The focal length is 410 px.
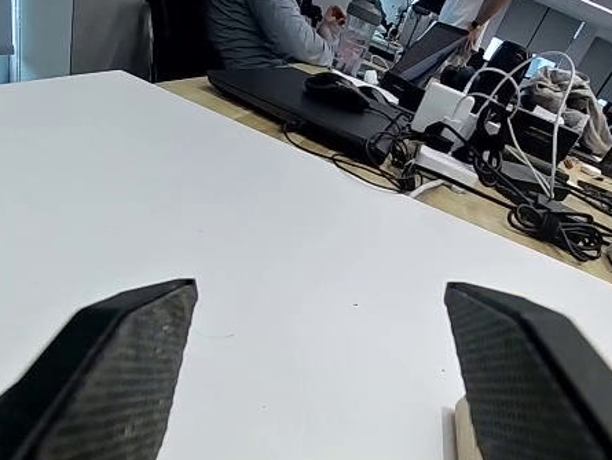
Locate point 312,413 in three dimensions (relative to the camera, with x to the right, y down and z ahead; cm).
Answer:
(0.3, 8.0, 17.4)

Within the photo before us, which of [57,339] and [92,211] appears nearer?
[57,339]

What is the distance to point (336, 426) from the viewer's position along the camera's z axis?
17.2 cm

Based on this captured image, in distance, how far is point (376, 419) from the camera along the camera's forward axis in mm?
182

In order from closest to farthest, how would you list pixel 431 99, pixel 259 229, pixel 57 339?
pixel 57 339 < pixel 259 229 < pixel 431 99

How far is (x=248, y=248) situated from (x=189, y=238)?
38 mm

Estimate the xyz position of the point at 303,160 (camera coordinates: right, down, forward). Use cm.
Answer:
(-0.2, -7.5, 47.0)

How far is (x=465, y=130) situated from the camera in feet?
2.199

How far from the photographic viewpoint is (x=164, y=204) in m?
0.294

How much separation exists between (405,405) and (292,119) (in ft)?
1.505

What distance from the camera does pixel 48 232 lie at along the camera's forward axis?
0.230m

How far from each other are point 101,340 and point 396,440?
0.153 m

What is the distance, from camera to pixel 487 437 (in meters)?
0.073

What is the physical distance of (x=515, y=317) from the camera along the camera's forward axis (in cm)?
6.7

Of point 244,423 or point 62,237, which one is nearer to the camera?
point 244,423

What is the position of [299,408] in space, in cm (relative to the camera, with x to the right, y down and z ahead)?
(-0.3, 7.8, 17.5)

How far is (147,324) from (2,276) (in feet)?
0.515

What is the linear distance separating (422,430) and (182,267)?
0.154 meters

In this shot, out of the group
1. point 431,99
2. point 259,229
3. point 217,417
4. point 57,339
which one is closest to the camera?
point 57,339

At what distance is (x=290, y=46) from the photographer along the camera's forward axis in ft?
3.634

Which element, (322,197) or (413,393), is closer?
(413,393)

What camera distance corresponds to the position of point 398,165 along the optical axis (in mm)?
622

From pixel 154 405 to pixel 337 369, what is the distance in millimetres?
138
